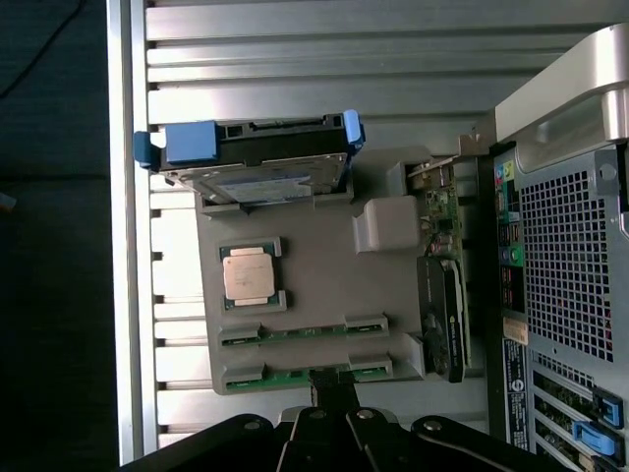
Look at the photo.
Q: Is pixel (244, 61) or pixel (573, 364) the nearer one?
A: Pixel (573, 364) is nearer the lens.
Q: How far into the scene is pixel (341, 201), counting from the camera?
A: I'd say 328 mm.
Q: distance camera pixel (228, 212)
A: Somewhere near 328 mm.
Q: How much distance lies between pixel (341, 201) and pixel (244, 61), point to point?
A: My estimate is 167 mm.
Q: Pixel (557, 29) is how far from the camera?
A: Close to 363 mm.
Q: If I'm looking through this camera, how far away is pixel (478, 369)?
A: It's about 350 mm away.
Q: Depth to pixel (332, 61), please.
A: Close to 364 mm.
